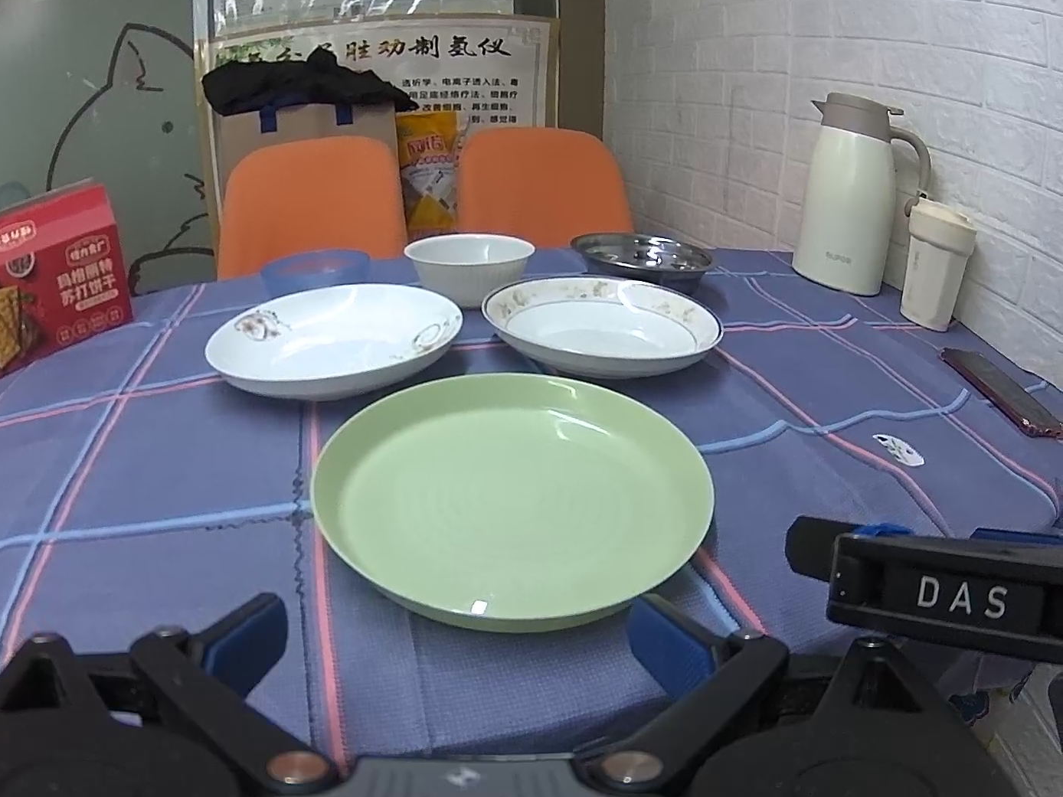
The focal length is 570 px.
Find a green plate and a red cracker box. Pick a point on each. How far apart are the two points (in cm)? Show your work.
Green plate: at (511, 498), depth ~ 26.4 cm
Red cracker box: at (21, 289), depth ~ 40.2 cm
Offset in the image plane ~ 48.5 cm
Depth offset = 40.2 - 26.4 = 13.8 cm
Distance = sqrt(offset in the image plane**2 + depth offset**2) = sqrt(48.5**2 + 13.8**2) = 50.4 cm
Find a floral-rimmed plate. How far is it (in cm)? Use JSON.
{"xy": [601, 324], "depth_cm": 43.9}
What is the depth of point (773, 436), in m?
0.300
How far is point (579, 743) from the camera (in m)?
0.163
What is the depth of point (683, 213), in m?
1.104
